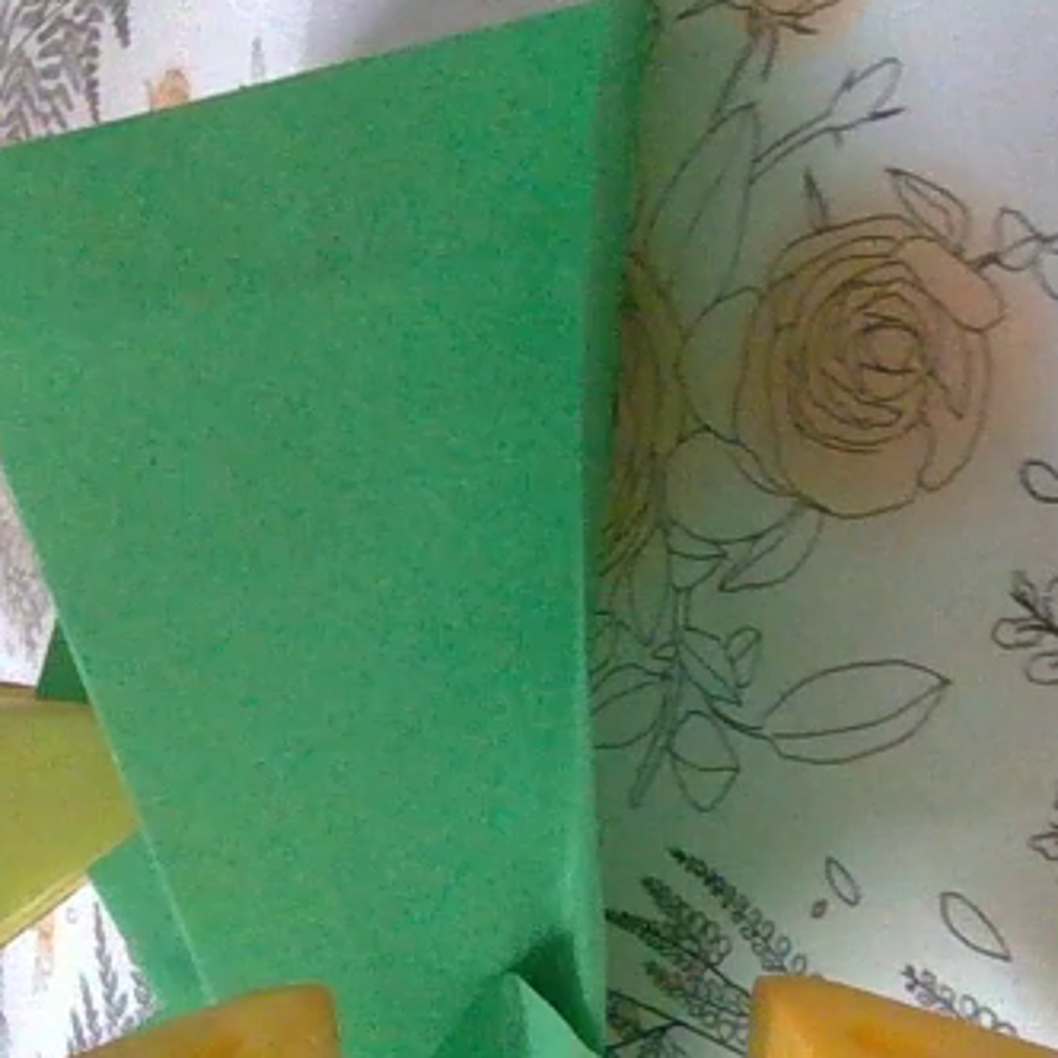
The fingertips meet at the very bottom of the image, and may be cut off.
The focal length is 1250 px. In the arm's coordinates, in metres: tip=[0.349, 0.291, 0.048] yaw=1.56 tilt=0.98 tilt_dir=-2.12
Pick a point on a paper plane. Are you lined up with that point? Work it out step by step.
Paper plane: pixel (326, 536)
Where the gripper would land if lowered vertically: (830, 950)
Error right in the image ≈ -0.038 m
Error up in the image ≈ 0.040 m
Image right, in the arm's axes = (cos(yaw), sin(yaw)) = (cos(1.56), sin(1.56)) = (0.011, 1.000)
Image up, in the arm's axes = (-sin(yaw), cos(yaw)) = (-1.000, 0.011)
Move = error right × image right + error up × image up = -0.038 × (0.011, 1.000) + 0.040 × (-1.000, 0.011) = (-0.040, -0.038) m
Goal = tip + move = (0.349, 0.291) + (-0.040, -0.038) = (0.309, 0.253) m
Distance to move = √((-0.040)² + (-0.038)²) = 0.055 m
Lined up (within 0.02 m)? 0.055 ≥ 0.02, so no
